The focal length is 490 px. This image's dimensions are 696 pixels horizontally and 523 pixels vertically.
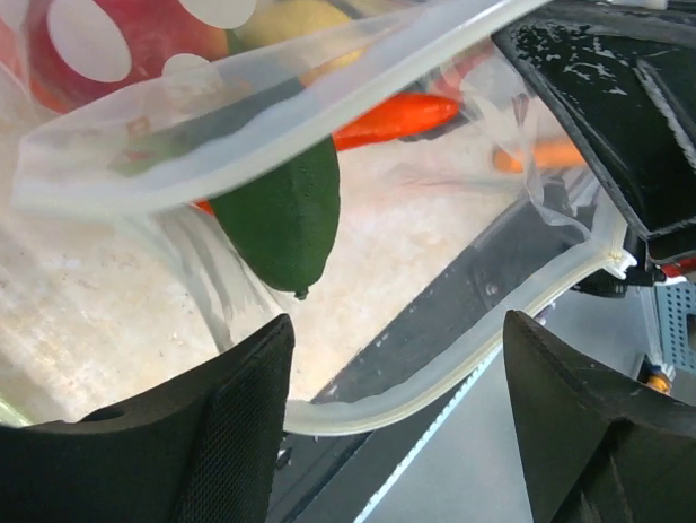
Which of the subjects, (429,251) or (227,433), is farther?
(429,251)

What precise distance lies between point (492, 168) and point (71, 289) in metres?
0.391

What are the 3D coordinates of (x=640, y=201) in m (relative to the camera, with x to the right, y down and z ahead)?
(0.091, -0.019, 0.143)

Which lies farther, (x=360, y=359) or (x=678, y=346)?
(x=678, y=346)

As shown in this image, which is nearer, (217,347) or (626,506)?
(626,506)

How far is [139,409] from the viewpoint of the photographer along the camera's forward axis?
0.082m

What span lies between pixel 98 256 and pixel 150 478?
255 millimetres

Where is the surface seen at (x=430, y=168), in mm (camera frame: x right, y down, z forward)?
(77, -86, 446)

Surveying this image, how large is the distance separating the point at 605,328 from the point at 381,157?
0.501 m

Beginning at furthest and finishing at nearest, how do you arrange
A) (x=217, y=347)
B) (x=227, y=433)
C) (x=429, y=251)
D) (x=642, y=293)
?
(x=642, y=293) → (x=429, y=251) → (x=217, y=347) → (x=227, y=433)

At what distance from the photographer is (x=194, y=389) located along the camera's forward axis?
0.092 metres

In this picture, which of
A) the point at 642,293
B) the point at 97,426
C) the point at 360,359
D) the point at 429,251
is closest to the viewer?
the point at 97,426

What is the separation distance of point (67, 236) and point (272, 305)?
134 millimetres

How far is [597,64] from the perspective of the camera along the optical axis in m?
0.119

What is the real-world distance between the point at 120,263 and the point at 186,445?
24.9 centimetres

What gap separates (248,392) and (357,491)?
0.362 metres

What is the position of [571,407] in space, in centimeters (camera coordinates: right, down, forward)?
(4.1, 2.7, 8.5)

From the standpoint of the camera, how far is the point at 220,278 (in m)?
0.334

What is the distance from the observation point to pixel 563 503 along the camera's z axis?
9.1 cm

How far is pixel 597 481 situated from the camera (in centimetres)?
7.4

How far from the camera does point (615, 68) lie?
0.388ft

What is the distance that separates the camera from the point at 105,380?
0.987 ft

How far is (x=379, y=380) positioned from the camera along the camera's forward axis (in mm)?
430
